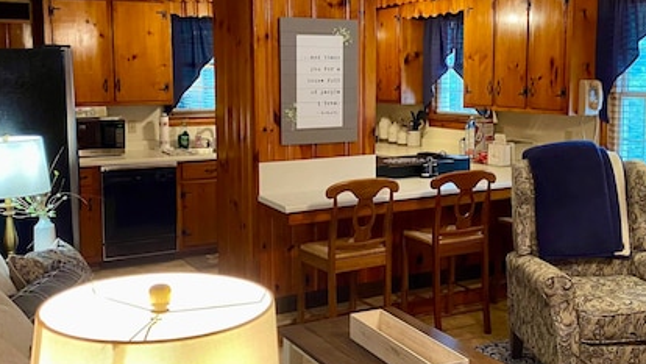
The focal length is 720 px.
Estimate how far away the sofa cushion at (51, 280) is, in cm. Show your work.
Edge pixels: (10, 298), (77, 250)
Actual size ~ 30.2 cm
Size in pixels = sqrt((77 - 10)**2 + (298 - 250)**2) = 82 px
Distance = focal length * actual size / size in pixels = 720 * 30.2 / 82 = 265.2 cm
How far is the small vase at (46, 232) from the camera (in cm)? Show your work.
Edge pixels: (44, 216), (44, 250)
Actual size ~ 15.9 cm
Size in pixels = 250 - 216 = 34 px
Distance = focal length * actual size / size in pixels = 720 * 15.9 / 34 = 336.7 cm
